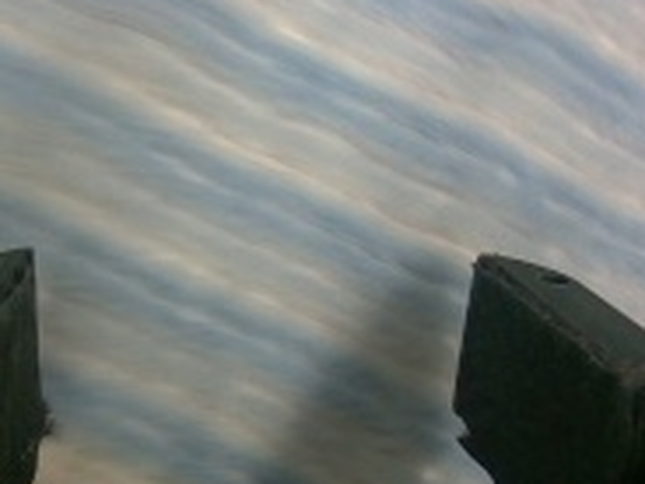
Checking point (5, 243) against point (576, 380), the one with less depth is point (576, 380).
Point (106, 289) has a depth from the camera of 11.9 centimeters.
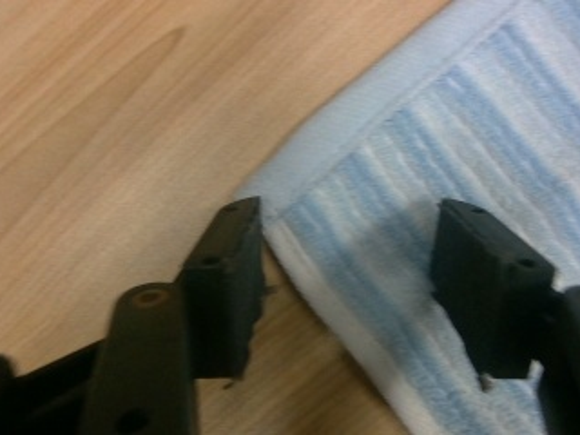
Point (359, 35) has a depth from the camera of 11.1 centimeters.
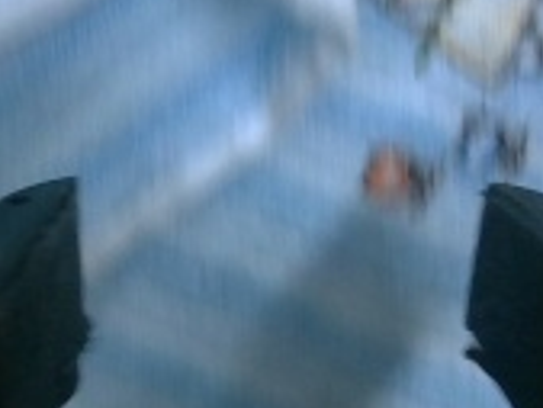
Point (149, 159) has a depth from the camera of 11.1 centimeters.
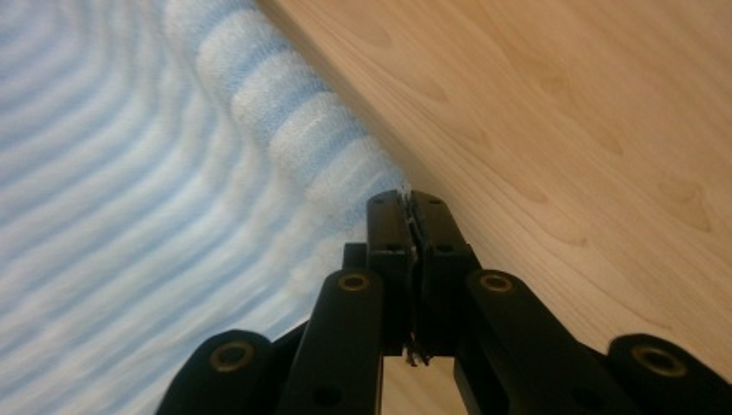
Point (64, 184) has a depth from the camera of 20.5 centimeters.
